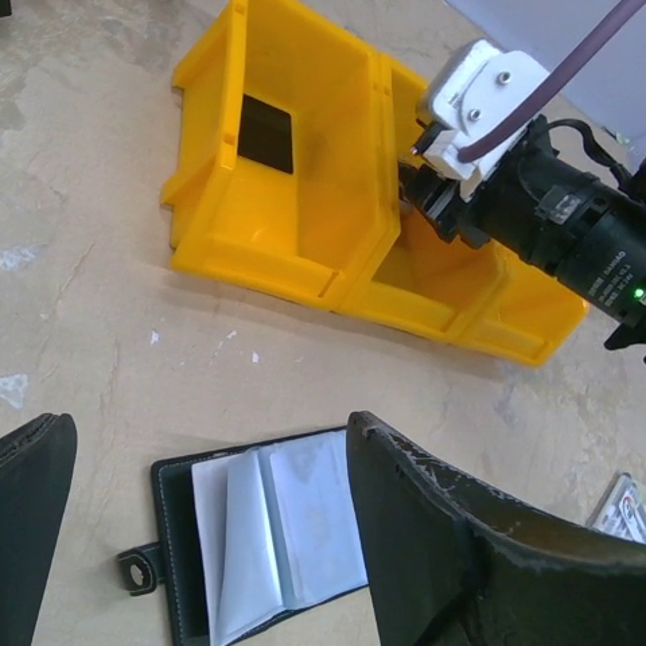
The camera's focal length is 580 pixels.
How far from the tips of my gripper is the card holder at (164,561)? In centimetres, please. Round it. 18 cm
